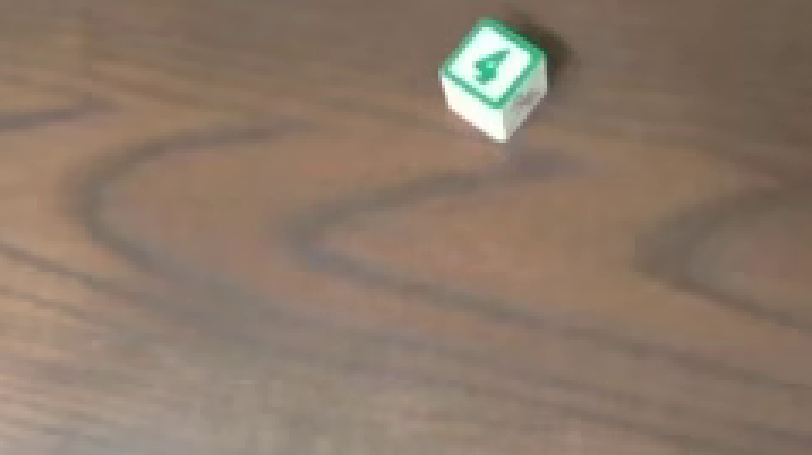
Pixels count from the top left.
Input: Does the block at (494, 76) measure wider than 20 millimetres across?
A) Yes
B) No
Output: A)
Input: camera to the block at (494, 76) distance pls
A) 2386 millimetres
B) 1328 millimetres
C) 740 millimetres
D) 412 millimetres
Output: D)
